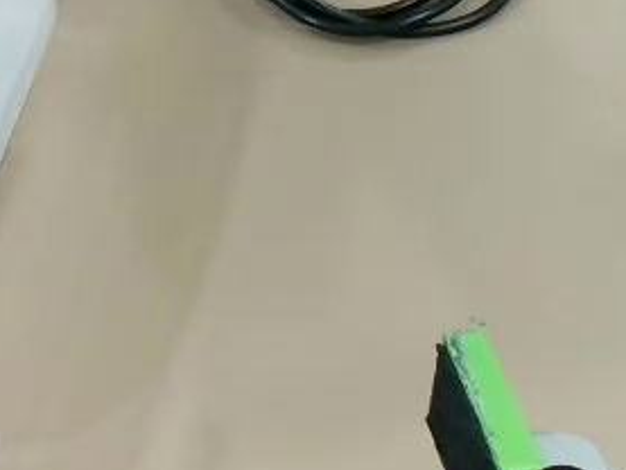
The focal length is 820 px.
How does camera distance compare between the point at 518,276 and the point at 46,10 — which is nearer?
the point at 518,276

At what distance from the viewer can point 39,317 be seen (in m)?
0.339

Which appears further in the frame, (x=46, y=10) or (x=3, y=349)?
(x=46, y=10)

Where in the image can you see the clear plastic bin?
[10, 7]

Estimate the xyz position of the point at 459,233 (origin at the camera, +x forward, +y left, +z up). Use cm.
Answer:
(35.0, -6.3, 0.0)

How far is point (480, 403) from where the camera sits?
0.121m

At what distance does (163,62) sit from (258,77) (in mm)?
49

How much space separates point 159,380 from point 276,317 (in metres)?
0.055

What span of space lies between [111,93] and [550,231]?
21.5cm

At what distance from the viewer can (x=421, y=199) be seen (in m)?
0.357

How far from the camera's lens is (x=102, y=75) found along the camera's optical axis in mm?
389

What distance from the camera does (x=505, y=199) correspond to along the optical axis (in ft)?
1.168

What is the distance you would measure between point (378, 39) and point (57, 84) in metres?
0.161

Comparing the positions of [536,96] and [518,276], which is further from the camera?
[536,96]

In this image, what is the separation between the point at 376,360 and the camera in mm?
329

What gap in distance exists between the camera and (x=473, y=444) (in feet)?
0.394

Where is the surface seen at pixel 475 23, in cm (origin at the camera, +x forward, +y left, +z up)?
(39.4, -8.3, 10.3)

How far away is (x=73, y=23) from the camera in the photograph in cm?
40.3
